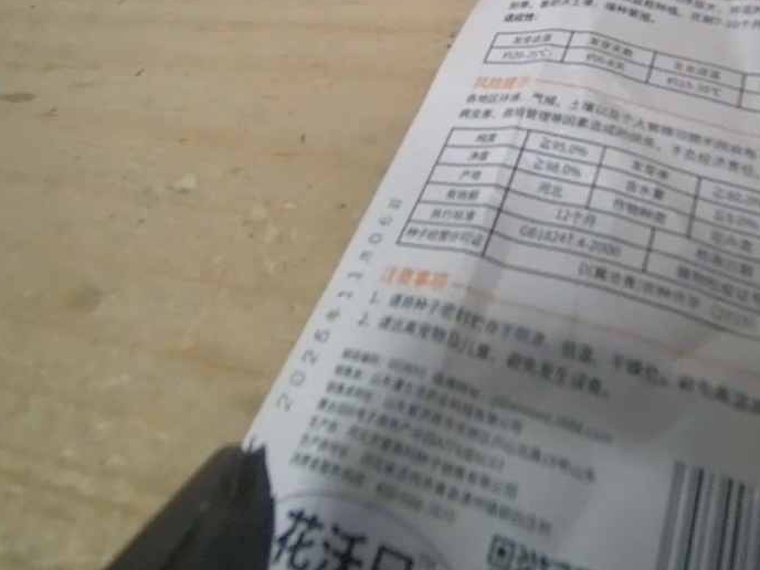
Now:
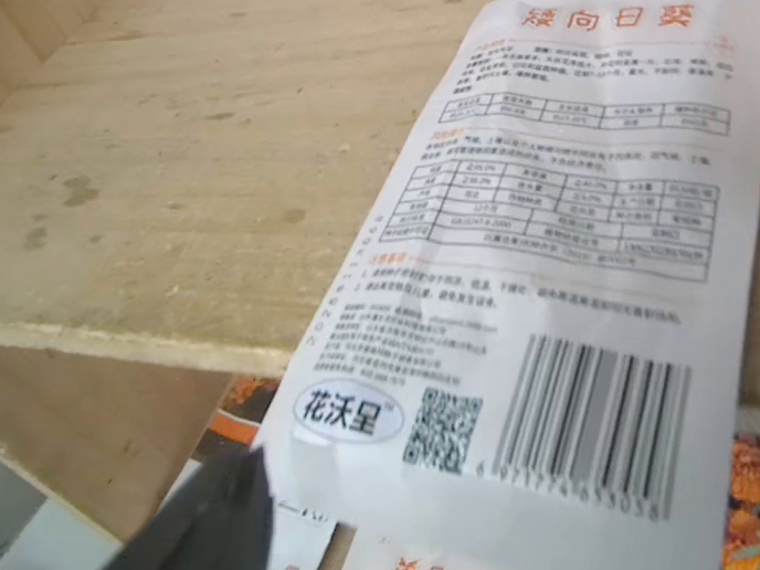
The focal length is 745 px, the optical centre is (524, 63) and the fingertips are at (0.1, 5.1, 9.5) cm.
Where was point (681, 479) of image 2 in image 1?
out of view
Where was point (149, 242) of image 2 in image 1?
out of view
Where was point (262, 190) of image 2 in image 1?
[45, 240]
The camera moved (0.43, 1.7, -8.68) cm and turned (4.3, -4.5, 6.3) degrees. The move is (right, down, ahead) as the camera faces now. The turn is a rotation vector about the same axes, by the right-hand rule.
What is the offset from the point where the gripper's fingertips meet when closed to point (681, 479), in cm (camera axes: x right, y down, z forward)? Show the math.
Same point in image 1: out of view, so can't triangulate
Depth by eye ≈ 14.5 cm
Right of the camera ≈ 3.0 cm
Down from the camera ≈ 7.6 cm
Offset = (right, down, depth) − fingertips = (3.0, 7.6, 14.5) − (0.1, 5.1, 9.5) = (2.9, 2.5, 5.0) cm
Between the fingers? no
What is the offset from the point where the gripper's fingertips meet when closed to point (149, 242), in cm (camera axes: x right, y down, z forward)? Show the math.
Same point in image 1: out of view, so can't triangulate
Depth by eye ≈ 24.1 cm
Right of the camera ≈ -12.2 cm
Down from the camera ≈ 5.4 cm
Offset = (right, down, depth) − fingertips = (-12.2, 5.4, 24.1) − (0.1, 5.1, 9.5) = (-12.3, 0.3, 14.6) cm
Between the fingers? no
